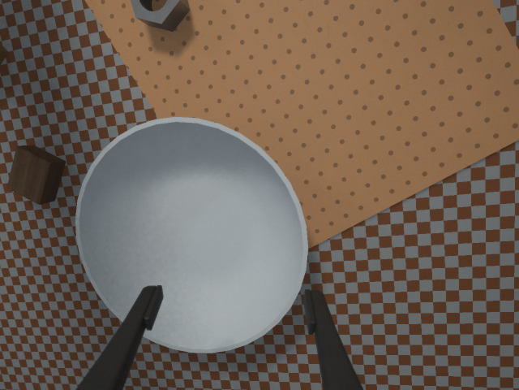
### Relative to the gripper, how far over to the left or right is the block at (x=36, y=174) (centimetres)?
left by 16.0

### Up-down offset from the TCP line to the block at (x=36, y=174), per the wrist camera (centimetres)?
up by 0.8

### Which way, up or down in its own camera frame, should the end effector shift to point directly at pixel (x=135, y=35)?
up

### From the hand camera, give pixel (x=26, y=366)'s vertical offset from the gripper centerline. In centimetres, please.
down by 17.9

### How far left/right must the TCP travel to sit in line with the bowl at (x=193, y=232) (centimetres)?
left by 3.9

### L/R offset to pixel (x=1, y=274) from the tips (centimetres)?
left by 22.4

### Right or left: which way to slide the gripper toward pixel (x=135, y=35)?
left

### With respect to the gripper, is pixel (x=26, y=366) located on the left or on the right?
left

